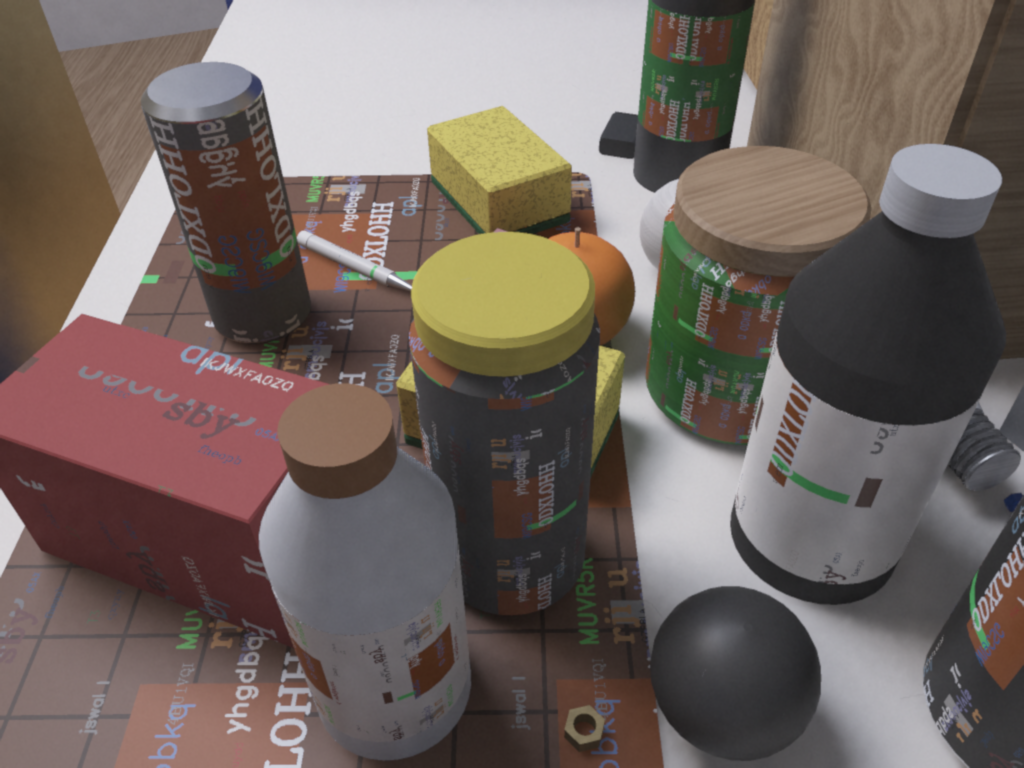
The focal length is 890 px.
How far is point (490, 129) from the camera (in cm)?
55.1
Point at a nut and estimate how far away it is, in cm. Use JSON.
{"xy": [587, 717], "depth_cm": 32.0}
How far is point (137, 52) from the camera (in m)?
2.79
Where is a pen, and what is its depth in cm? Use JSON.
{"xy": [352, 261], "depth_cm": 51.0}
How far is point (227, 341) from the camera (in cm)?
47.5
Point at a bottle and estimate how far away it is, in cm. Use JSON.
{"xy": [871, 384], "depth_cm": 27.6}
